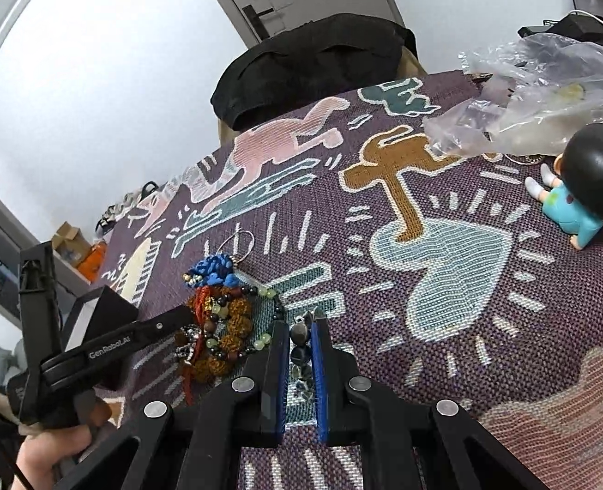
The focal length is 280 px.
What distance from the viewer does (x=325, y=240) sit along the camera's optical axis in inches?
10.07

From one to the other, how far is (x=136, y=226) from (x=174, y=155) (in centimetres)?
139.9

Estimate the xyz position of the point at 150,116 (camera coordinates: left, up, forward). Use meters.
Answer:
(0.945, 0.825, 1.484)

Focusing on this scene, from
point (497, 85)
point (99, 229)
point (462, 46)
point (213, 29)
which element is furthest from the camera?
point (99, 229)

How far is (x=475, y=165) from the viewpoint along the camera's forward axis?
0.233 meters

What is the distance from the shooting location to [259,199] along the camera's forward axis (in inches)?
13.87

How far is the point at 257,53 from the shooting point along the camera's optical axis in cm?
57.7

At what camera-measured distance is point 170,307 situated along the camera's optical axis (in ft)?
0.966

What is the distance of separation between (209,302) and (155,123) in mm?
1762

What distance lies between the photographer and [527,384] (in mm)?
105

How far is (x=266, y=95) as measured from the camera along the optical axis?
1.863 feet

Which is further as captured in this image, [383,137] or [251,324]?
[383,137]

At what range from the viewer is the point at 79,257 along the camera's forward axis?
2029 mm

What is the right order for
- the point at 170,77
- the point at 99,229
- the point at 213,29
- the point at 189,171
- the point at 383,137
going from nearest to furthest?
the point at 383,137 → the point at 189,171 → the point at 213,29 → the point at 170,77 → the point at 99,229

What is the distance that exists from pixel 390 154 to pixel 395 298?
0.182 m

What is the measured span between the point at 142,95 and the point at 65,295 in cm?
224.9

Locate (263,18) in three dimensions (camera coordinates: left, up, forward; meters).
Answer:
(0.201, 1.241, 1.178)

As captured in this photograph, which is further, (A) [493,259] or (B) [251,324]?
(B) [251,324]

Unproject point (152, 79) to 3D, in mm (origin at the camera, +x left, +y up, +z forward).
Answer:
(886, 1008, 1327)

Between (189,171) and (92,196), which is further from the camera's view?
(92,196)

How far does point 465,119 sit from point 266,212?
24.9 centimetres

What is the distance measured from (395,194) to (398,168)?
1.65 inches

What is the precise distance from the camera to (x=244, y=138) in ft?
1.479
